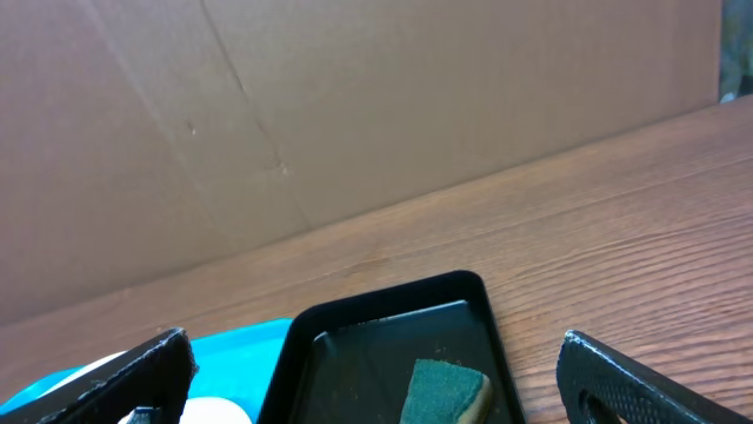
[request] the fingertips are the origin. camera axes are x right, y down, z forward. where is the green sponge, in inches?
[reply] 2.0, 3.5, 6.6
